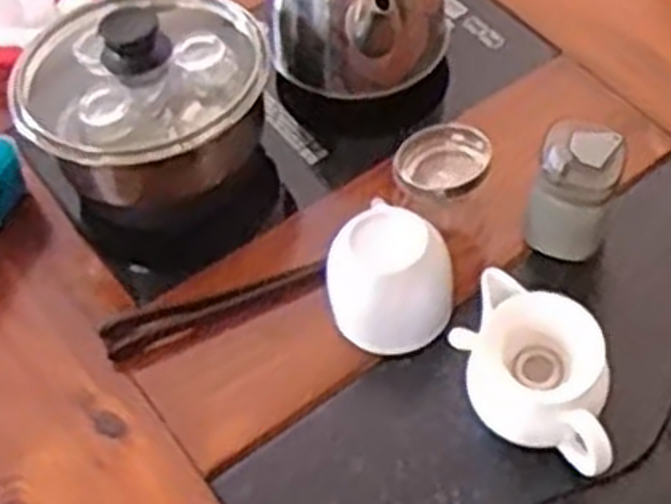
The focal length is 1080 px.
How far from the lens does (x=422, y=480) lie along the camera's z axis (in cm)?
61.9

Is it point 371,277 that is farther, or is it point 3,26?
point 3,26

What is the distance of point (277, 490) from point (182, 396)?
0.291 ft

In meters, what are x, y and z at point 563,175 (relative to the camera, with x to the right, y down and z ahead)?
(0.138, -0.046, 0.640)

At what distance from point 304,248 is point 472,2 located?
0.837ft

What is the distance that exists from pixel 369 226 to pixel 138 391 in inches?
6.79

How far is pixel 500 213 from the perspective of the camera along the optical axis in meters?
0.712

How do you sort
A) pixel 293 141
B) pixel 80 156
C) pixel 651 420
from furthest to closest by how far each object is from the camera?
pixel 293 141 → pixel 80 156 → pixel 651 420

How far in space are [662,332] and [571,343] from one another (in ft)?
0.305

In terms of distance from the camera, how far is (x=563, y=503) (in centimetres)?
60.5

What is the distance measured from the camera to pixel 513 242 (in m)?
0.716

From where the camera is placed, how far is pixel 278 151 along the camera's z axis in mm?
820

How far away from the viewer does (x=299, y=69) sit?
796 mm

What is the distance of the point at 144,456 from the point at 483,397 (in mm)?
198

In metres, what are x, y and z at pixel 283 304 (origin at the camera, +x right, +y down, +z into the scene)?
(-0.032, 0.033, 0.701)

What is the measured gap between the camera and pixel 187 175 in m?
0.722

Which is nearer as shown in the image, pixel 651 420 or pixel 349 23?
pixel 651 420

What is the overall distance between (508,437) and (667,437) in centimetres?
9.8

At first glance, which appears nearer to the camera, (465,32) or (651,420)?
(651,420)

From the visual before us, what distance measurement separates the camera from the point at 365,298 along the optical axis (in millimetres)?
641

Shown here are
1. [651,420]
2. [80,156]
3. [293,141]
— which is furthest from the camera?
[293,141]

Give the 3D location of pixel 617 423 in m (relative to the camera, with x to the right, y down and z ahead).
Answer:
(0.166, 0.101, 0.627)

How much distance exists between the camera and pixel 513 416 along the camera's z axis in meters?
0.600
